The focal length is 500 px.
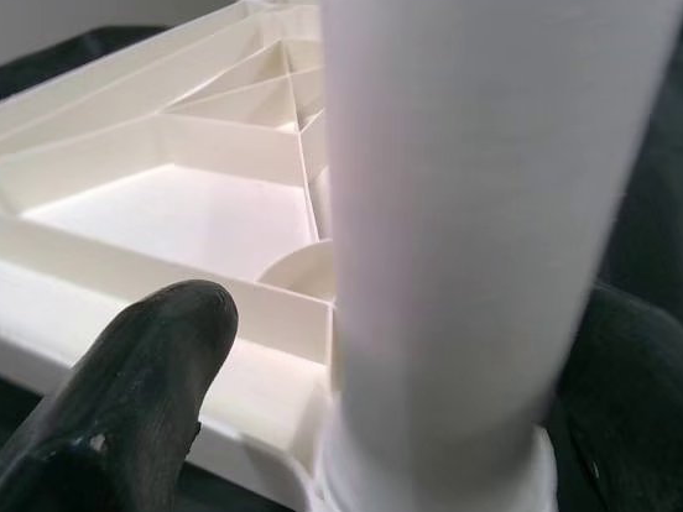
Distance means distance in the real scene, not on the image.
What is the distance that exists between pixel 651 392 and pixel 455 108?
0.148 feet

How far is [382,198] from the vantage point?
0.199 ft

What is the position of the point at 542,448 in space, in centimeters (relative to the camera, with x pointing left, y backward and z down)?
(-3.6, -9.0, 3.4)

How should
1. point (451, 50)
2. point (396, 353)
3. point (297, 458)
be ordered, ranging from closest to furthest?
point (451, 50)
point (396, 353)
point (297, 458)

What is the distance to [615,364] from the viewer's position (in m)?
0.070

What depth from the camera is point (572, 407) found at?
0.253ft

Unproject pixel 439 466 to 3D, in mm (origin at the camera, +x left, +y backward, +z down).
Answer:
(-15, -79, 33)

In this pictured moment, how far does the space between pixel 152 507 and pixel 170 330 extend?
23 mm

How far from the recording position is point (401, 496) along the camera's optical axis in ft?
0.279

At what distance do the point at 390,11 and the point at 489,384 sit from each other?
4.8cm

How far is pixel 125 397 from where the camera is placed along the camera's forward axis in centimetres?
6.0

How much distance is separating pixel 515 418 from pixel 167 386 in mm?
50

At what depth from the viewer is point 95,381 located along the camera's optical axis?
2.39 inches

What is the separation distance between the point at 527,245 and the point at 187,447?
0.180ft

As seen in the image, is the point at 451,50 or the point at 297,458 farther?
the point at 297,458

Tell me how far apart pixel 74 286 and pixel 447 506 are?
14.2 centimetres

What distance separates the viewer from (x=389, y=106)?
0.056 metres

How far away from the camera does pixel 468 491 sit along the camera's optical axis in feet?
0.269

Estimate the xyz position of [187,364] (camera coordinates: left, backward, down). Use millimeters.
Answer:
(23, -74, 16)

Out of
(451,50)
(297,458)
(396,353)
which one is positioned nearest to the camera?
(451,50)

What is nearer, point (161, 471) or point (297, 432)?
point (161, 471)

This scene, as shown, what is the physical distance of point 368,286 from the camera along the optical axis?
6.9 cm
